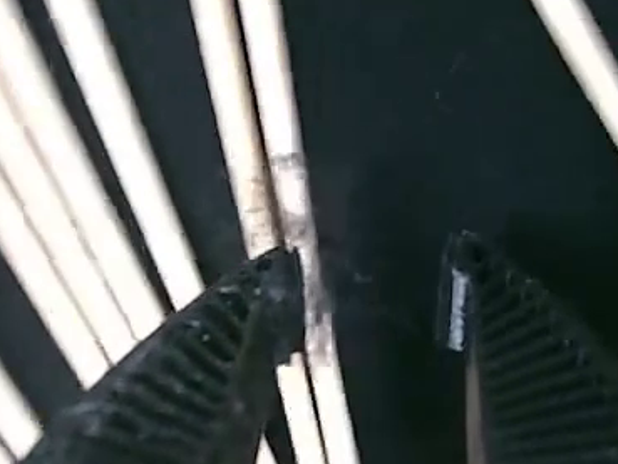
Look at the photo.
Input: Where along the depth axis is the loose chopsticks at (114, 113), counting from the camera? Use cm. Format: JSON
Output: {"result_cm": 14.3}
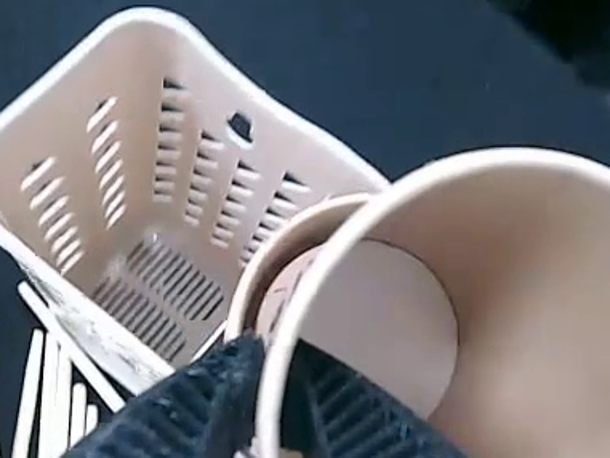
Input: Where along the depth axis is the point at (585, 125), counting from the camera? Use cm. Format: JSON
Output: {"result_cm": 37.8}
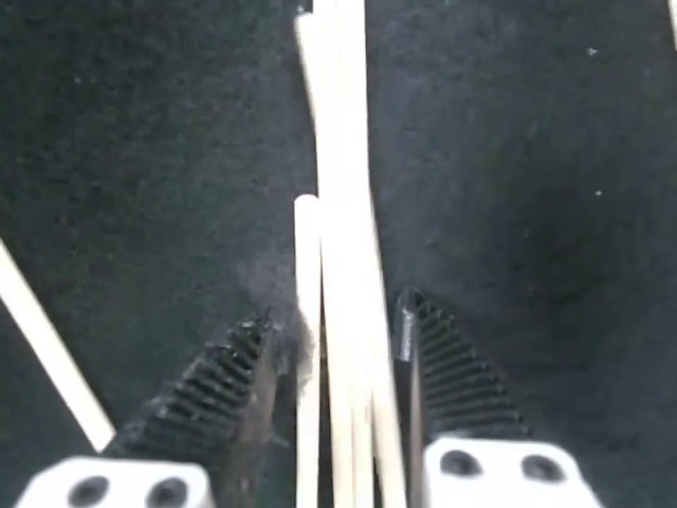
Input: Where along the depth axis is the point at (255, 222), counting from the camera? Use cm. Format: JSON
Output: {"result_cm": 11.3}
